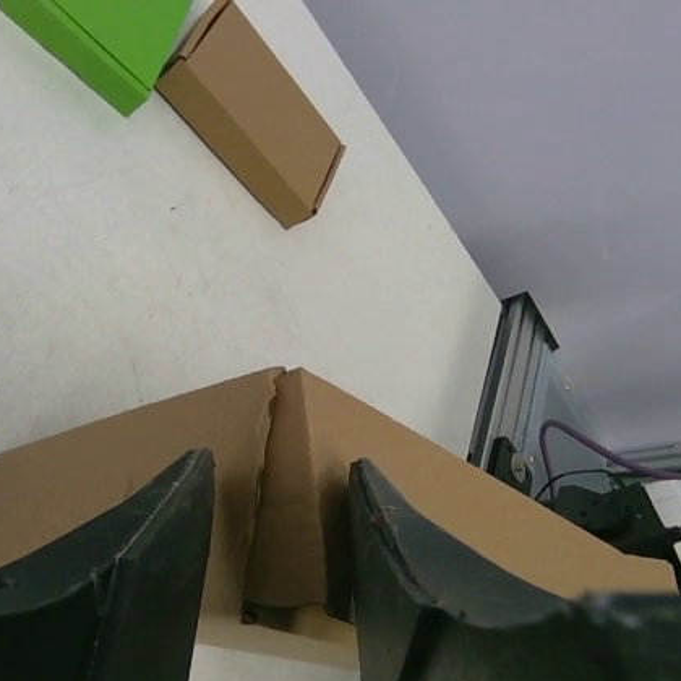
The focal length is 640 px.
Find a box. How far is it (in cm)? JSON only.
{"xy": [224, 81], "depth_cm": 39.5}
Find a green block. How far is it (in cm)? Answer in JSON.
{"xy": [115, 44], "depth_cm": 34.0}
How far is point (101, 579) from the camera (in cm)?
7.7
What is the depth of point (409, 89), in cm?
61.6
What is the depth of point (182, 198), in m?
0.388
